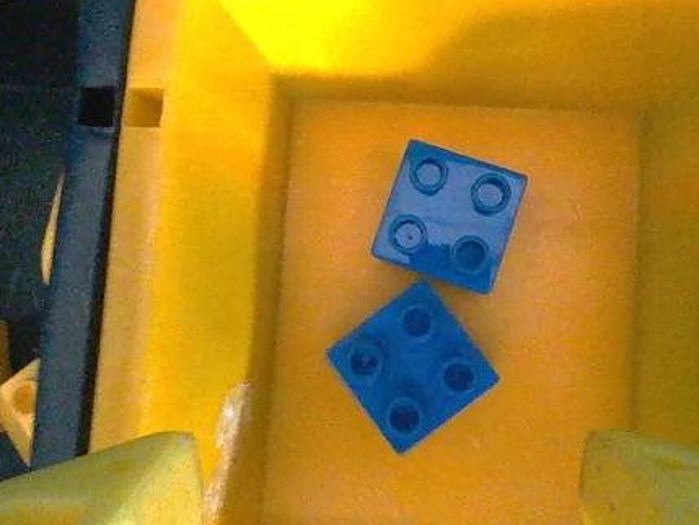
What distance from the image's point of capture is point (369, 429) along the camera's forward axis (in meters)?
0.177

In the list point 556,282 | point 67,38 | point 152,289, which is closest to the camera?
point 152,289

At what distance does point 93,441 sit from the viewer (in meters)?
0.109

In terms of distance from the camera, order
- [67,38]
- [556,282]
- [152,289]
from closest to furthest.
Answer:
[152,289] → [67,38] → [556,282]

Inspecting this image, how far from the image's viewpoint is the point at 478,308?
0.573 feet

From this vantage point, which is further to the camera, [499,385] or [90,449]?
[499,385]

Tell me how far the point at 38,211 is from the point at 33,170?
1.3 cm

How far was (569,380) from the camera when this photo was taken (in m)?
0.171

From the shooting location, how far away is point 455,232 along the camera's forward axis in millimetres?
157

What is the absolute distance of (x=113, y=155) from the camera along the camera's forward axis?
0.112 meters

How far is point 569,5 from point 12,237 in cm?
17.1

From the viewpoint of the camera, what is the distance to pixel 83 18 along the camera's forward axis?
11.3 cm

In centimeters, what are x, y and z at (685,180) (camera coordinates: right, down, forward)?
(7.5, -1.8, 13.8)

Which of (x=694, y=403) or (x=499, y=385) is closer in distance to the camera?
(x=694, y=403)

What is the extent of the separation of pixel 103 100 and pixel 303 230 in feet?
0.256

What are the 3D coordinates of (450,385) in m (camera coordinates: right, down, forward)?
(0.025, 0.030, 0.155)

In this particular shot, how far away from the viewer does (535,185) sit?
0.569ft

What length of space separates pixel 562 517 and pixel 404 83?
4.80 inches

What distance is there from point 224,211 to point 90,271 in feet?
0.104

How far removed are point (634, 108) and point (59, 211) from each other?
0.138 meters

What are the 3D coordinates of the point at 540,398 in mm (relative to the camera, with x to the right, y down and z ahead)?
(52, 37, 172)

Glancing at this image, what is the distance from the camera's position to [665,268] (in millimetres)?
148

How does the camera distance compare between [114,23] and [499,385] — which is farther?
[499,385]
